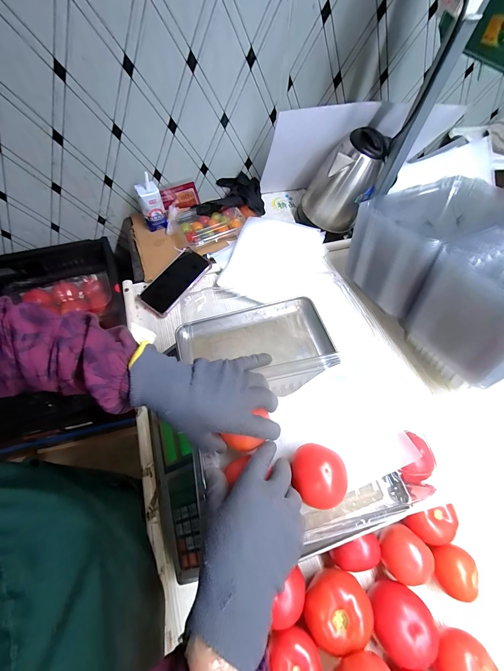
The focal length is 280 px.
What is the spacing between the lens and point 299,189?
2.640ft

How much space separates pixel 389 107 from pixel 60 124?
2.193ft

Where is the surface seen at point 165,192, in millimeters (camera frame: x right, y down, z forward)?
(-225, -372, 718)

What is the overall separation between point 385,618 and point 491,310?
44.1 cm

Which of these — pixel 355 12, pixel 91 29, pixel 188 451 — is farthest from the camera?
pixel 355 12

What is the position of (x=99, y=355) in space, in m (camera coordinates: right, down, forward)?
(-0.143, 0.019, 0.258)

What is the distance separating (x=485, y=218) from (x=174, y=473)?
30.03 inches

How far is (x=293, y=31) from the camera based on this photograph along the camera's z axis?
52.5 centimetres

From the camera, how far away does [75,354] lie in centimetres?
26.7

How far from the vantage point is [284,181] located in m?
0.752

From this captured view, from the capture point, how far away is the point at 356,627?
12.76 inches

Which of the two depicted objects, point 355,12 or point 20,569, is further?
point 355,12

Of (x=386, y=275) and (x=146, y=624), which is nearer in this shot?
(x=146, y=624)

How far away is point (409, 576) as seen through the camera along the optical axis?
1.201 feet

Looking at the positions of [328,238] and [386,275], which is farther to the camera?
[328,238]

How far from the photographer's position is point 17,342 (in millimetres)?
259

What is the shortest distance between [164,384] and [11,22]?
0.654 metres

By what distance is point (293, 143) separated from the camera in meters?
0.618

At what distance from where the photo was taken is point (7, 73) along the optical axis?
48.7cm

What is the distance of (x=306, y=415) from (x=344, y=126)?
0.612 metres

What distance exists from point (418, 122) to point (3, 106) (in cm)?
77.1

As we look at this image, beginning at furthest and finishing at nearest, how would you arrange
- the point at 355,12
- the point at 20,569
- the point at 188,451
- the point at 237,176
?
the point at 237,176 > the point at 355,12 > the point at 188,451 > the point at 20,569

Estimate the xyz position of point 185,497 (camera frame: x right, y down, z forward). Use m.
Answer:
(-0.093, 0.226, 0.385)
